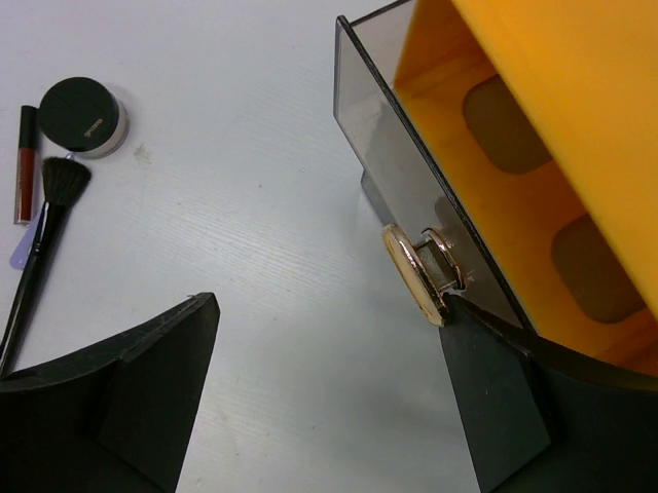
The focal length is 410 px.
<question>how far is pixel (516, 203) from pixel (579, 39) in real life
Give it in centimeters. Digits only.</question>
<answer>7.4</answer>
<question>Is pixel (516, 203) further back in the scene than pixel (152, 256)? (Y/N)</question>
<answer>N</answer>
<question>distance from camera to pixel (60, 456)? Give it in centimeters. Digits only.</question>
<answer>6.5</answer>
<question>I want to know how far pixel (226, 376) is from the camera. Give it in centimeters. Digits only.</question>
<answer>32.5</answer>
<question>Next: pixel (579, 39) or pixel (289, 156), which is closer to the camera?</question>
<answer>pixel (579, 39)</answer>
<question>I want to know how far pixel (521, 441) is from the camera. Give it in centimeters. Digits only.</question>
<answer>8.4</answer>
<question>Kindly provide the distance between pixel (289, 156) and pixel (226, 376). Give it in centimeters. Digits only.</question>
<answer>19.0</answer>
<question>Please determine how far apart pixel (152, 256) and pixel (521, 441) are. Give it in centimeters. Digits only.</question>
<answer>31.5</answer>
